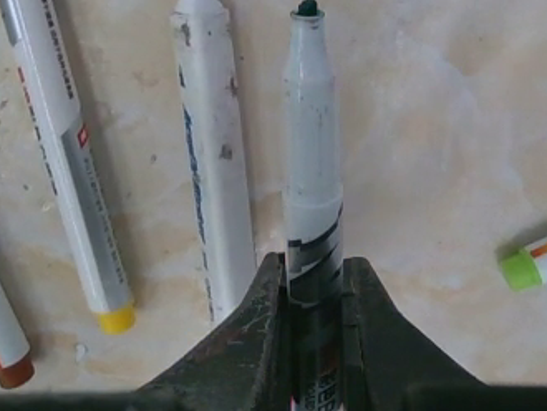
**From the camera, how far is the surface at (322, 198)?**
10.8 centimeters.

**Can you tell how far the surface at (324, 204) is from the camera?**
10.8 centimeters.

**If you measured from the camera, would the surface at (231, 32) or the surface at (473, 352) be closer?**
The surface at (231, 32).

